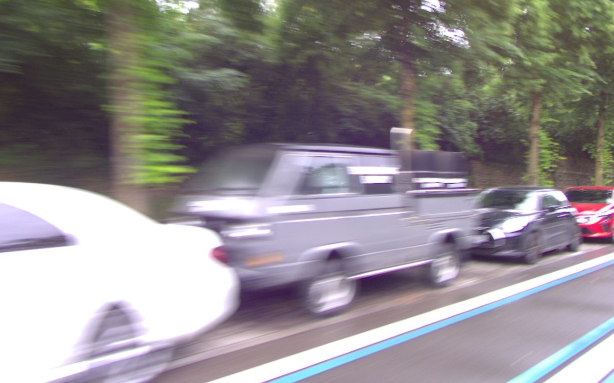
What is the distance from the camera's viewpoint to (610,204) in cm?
1273

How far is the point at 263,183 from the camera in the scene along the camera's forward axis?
199 inches

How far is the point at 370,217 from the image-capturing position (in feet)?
18.8

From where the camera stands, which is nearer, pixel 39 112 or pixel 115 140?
pixel 39 112

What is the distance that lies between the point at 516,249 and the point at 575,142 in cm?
2863

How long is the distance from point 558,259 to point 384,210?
5448mm

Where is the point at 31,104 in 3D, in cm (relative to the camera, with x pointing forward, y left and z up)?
(1186, 735, 224)

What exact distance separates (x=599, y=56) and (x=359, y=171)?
798 inches

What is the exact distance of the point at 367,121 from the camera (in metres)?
19.8

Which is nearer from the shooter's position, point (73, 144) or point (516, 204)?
point (516, 204)

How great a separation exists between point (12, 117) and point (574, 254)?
1373cm

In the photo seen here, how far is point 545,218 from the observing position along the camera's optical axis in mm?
9493

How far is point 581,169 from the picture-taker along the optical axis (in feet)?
126

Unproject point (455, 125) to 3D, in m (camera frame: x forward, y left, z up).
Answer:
(23.86, -7.25, 3.13)

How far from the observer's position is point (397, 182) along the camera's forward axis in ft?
20.2

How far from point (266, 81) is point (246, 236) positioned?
43.8 feet

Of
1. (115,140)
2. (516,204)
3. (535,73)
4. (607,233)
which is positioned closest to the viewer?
(516,204)

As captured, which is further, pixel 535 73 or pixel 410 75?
pixel 535 73

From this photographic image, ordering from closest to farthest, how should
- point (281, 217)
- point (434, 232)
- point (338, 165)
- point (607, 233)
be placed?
1. point (281, 217)
2. point (338, 165)
3. point (434, 232)
4. point (607, 233)

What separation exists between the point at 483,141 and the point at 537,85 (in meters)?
12.8

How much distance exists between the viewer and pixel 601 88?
22.2 meters

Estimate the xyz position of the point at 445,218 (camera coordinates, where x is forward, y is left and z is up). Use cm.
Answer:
(692, -196, -37)

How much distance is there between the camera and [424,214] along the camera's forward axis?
6482 millimetres
